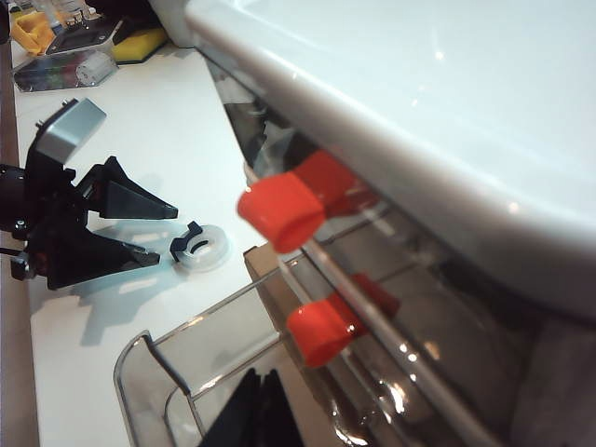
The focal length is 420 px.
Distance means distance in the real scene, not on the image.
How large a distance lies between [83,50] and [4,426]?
0.742 meters

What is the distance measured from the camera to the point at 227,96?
11.5cm

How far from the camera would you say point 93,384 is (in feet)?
1.064

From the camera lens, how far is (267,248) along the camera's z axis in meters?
0.261

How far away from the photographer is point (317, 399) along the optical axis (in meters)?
0.276

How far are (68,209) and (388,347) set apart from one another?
34.6 cm

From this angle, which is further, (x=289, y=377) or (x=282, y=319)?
(x=289, y=377)

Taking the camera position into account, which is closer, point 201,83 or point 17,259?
point 17,259

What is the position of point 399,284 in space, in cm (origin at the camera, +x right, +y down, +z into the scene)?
(1.7, 1.1, 7.7)

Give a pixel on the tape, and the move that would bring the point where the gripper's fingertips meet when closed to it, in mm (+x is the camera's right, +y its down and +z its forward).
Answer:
(203, 247), offset (-87, -13, 309)

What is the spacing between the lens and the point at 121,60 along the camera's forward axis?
84.3 cm

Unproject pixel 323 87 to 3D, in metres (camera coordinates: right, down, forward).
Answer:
(0.003, -0.021, 0.065)

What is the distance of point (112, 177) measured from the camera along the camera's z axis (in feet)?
1.317

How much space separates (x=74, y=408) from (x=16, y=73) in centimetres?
77.9

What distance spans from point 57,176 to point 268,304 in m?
0.226

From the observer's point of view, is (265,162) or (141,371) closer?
(265,162)

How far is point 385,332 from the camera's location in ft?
0.294

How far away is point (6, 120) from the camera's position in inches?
30.19
